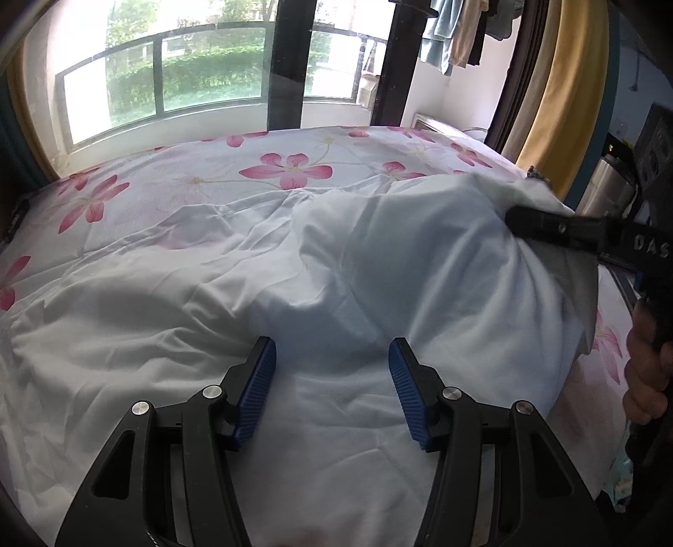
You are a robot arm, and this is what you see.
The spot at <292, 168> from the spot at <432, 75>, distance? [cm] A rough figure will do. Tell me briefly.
The real-world distance between the spot at <292, 168> and the spot at <432, 75> is approximately 225 cm.
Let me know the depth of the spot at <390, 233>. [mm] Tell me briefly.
The distance from the camera to the spot at <390, 233> is 129 mm.
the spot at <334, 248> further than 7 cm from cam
yes
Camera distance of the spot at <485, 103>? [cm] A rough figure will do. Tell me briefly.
In camera coordinates, the spot at <485, 103> has a depth of 156 cm.
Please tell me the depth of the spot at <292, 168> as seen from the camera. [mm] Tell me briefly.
The depth of the spot at <292, 168> is 275 mm.
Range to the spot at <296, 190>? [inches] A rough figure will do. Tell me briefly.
In this image, the depth of the spot at <296, 190> is roughly 9 in.
